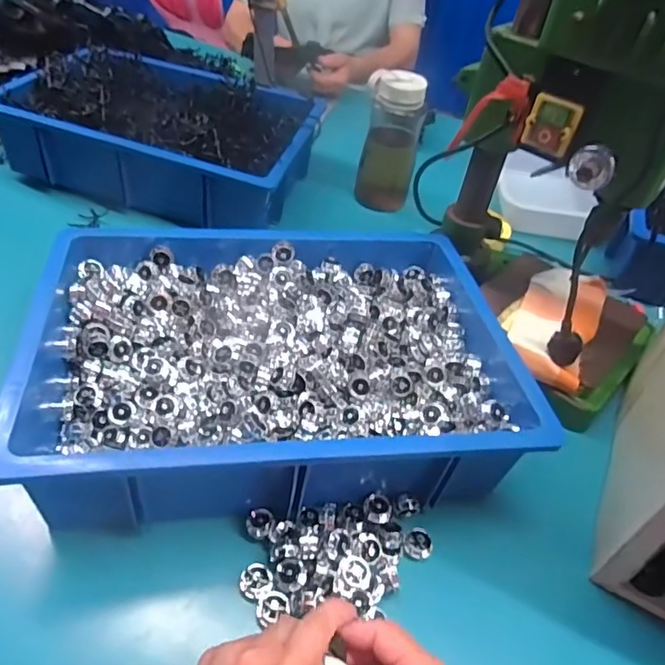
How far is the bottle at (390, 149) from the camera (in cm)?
84.1
